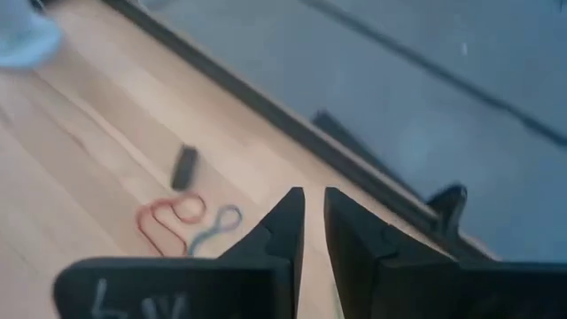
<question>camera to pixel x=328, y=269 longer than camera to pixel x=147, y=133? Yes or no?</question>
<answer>No</answer>
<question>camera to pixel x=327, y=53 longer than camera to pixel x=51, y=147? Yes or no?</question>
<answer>Yes</answer>
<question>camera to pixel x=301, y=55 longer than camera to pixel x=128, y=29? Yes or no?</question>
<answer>Yes</answer>
